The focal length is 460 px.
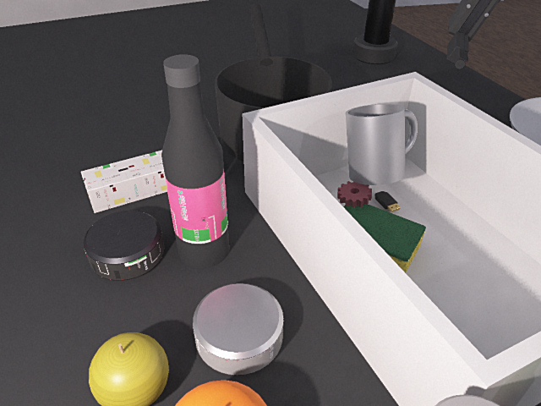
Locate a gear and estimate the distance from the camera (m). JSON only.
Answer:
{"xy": [354, 194], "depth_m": 0.556}

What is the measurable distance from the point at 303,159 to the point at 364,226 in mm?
142

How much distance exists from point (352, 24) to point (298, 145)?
0.639m

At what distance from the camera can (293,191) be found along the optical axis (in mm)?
480

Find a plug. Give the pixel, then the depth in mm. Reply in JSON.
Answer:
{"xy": [387, 201], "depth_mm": 600}

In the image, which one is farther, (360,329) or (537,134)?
(537,134)

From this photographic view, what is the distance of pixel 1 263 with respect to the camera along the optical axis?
0.527 meters

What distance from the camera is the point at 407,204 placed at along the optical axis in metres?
0.608

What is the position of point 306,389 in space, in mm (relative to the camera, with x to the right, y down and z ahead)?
(32, 167, 417)

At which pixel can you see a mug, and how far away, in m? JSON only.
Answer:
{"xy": [379, 142], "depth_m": 0.533}

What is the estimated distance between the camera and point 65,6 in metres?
1.124

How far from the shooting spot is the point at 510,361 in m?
0.307

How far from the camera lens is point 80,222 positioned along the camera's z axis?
58.0 centimetres

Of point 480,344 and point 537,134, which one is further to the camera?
point 537,134

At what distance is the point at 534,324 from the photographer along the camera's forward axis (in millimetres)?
468

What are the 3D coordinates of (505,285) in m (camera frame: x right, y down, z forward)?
(0.255, 0.089, 0.506)

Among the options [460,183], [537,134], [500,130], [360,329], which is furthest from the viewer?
[537,134]

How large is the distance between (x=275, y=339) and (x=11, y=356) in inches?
9.94

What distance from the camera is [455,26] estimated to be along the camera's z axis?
0.676 m

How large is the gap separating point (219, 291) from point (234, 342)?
6.0 centimetres

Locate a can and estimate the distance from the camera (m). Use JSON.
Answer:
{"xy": [124, 244], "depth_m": 0.503}
